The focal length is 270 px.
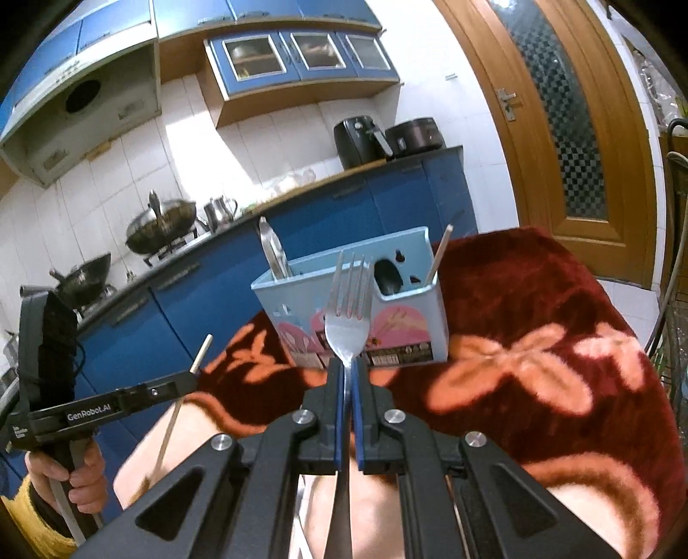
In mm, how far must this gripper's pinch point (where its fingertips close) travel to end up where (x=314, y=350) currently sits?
153

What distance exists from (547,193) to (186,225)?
1647 mm

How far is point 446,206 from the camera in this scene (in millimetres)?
1254

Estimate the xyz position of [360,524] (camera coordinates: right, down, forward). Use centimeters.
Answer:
(1.0, 14.3, 12.1)

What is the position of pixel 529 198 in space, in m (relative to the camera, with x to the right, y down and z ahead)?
(0.987, -0.531, 1.080)

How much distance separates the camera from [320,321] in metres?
0.252

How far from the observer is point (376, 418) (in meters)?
0.081

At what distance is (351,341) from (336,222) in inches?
32.73

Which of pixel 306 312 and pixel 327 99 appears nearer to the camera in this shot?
pixel 306 312

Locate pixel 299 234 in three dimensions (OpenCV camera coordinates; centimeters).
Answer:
(-14.7, -20.8, 84.1)

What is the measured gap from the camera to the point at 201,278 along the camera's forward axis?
0.688 metres

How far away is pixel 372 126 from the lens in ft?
3.631

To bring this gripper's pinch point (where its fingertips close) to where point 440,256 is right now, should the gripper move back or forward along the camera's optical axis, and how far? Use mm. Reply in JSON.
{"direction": "forward", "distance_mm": 58}

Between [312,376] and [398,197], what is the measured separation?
96.6 cm

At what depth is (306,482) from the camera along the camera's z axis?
6.41 inches

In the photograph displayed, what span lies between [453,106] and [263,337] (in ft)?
5.007

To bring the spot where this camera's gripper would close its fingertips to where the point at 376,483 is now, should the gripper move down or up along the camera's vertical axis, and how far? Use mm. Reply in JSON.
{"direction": "down", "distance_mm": 90}

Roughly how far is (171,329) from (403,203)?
1.009 meters

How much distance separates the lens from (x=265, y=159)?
3.876ft

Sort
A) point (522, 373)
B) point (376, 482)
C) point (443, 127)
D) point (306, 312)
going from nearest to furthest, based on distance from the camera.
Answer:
point (376, 482), point (522, 373), point (306, 312), point (443, 127)

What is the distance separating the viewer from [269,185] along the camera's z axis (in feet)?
4.017

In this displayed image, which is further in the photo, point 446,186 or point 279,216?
point 446,186

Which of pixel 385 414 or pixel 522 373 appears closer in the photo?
pixel 385 414

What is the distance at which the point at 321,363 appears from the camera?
11.27 inches

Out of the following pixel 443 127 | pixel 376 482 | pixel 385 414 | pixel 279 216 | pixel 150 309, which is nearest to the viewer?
pixel 385 414

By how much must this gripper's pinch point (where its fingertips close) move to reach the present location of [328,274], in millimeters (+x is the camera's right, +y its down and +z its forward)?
(-15, -57, 94)

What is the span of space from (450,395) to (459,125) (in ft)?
5.039
